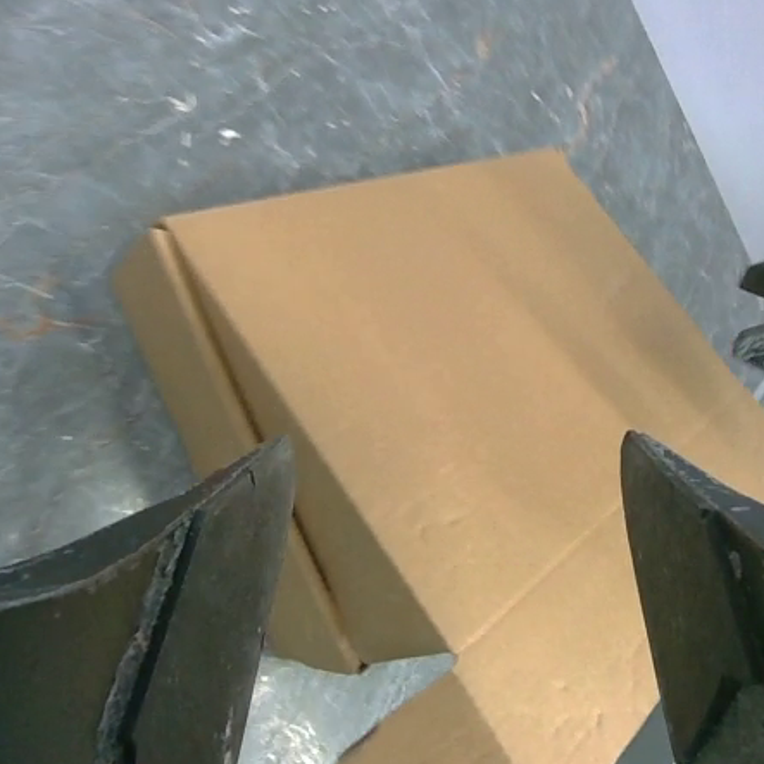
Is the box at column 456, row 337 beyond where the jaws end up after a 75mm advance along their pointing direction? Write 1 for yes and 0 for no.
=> 1
